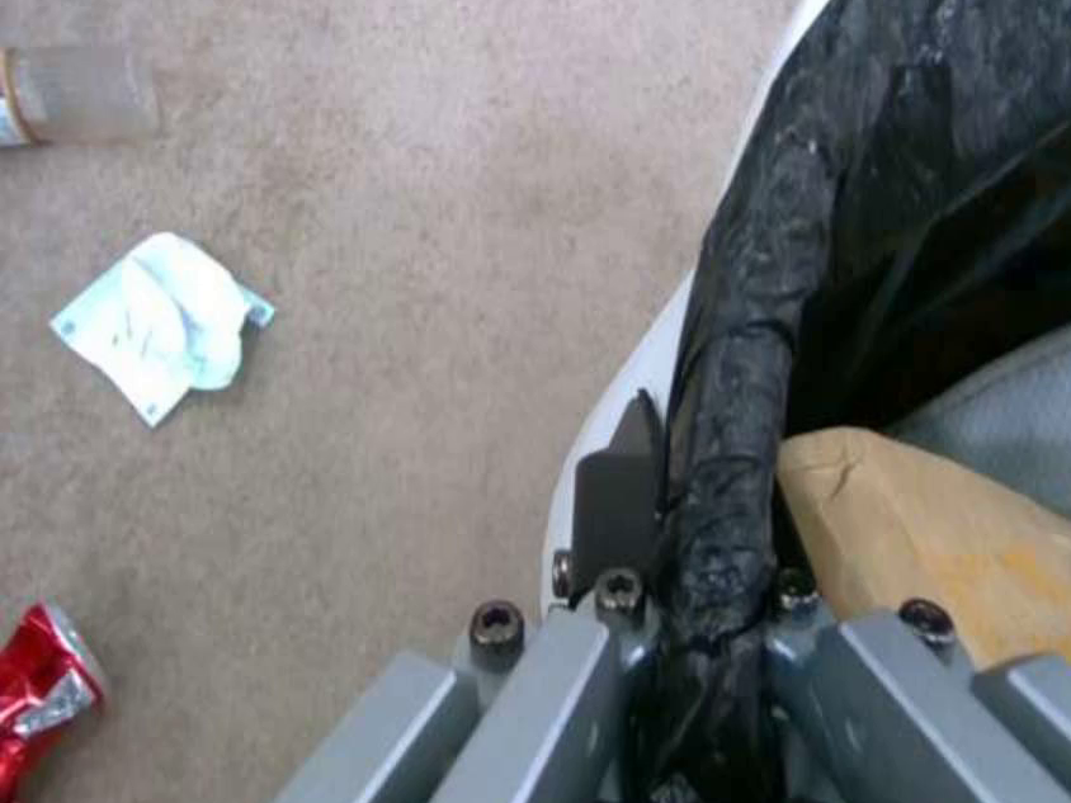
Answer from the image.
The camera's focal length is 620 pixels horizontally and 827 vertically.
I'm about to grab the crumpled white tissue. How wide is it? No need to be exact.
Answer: 11 cm.
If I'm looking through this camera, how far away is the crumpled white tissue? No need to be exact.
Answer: 43 cm.
